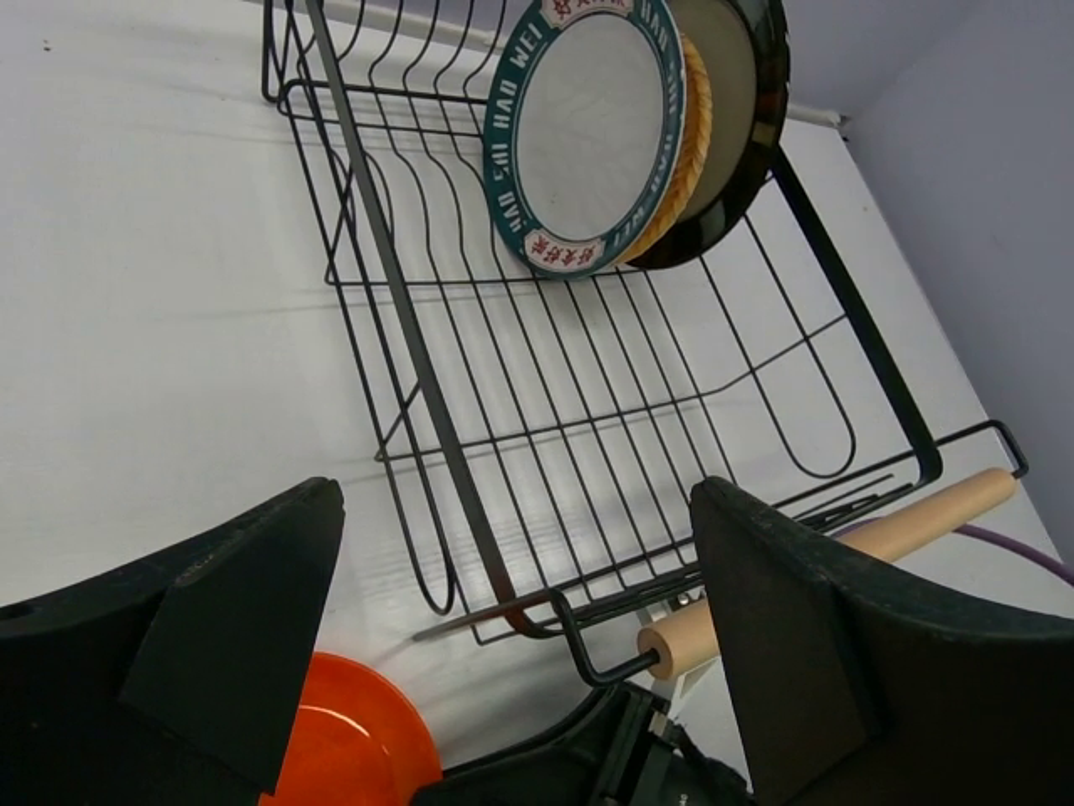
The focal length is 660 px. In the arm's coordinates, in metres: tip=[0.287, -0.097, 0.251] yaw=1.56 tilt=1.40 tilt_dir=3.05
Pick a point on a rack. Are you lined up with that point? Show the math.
Rack: at (549, 418)
Where the gripper would land, going straight down: (332, 644)
Gap right in the picture ≈ 0.124 m
Gap up in the picture ≈ 0.159 m
Picture right, in the arm's axes = (cos(yaw), sin(yaw)) = (cos(1.56), sin(1.56)) = (0.011, 1.000)
Picture up, in the arm's axes = (-sin(yaw), cos(yaw)) = (-1.000, 0.011)
Move = gap right × picture right + gap up × picture up = 0.124 × (0.011, 1.000) + 0.159 × (-1.000, 0.011) = (-0.158, 0.126) m
New position = tip + move = (0.287, -0.097) + (-0.158, 0.126) = (0.129, 0.029) m
Length of the move = √((-0.158)² + 0.126²) = 0.202 m
Lined up (within 0.02 m)? 0.202 ≥ 0.02, so no
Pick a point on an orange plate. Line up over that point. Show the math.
Orange plate: at (359, 751)
Where the gripper would land, going straight down: (332, 644)
Gap right in the picture ≈ 0.021 m
Gap up in the picture ≈ -0.050 m
Picture right, in the arm's axes = (cos(yaw), sin(yaw)) = (cos(1.56), sin(1.56)) = (0.011, 1.000)
Picture up, in the arm's axes = (-sin(yaw), cos(yaw)) = (-1.000, 0.011)
Move = gap right × picture right + gap up × picture up = 0.021 × (0.011, 1.000) + (-0.050) × (-1.000, 0.011) = (0.050, 0.020) m
New position = tip + move = (0.287, -0.097) + (0.050, 0.020) = (0.337, -0.077) m
Length of the move = √(0.050² + 0.020²) = 0.054 m
Already lined up (within 0.02 m)? 0.054 ≥ 0.02, so no
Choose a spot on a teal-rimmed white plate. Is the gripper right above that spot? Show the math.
Teal-rimmed white plate: at (588, 101)
Where the gripper would land, going straight down: (332, 644)
Gap right in the picture ≈ 0.097 m
Gap up in the picture ≈ 0.340 m
Picture right, in the arm's axes = (cos(yaw), sin(yaw)) = (cos(1.56), sin(1.56)) = (0.011, 1.000)
Picture up, in the arm's axes = (-sin(yaw), cos(yaw)) = (-1.000, 0.011)
Move = gap right × picture right + gap up × picture up = 0.097 × (0.011, 1.000) + 0.340 × (-1.000, 0.011) = (-0.339, 0.101) m
New position = tip + move = (0.287, -0.097) + (-0.339, 0.101) = (-0.052, 0.004) m
Length of the move = √((-0.339)² + 0.101²) = 0.354 m
Lined up (within 0.02 m)? 0.354 ≥ 0.02, so no
